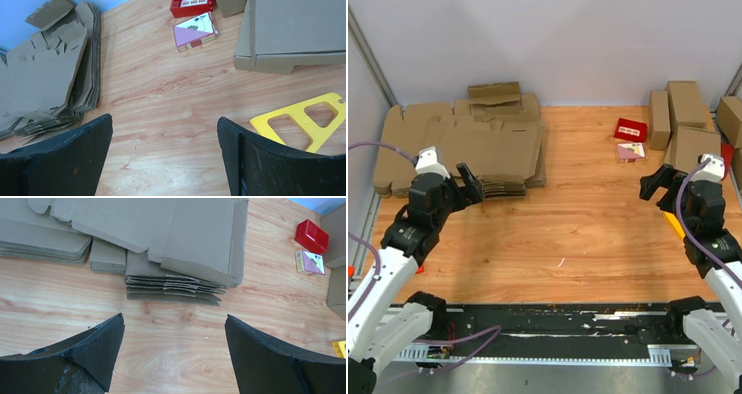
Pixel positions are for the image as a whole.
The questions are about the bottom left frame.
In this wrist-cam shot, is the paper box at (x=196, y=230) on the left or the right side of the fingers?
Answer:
right
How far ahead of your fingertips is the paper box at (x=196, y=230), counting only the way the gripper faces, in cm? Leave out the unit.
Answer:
26.7
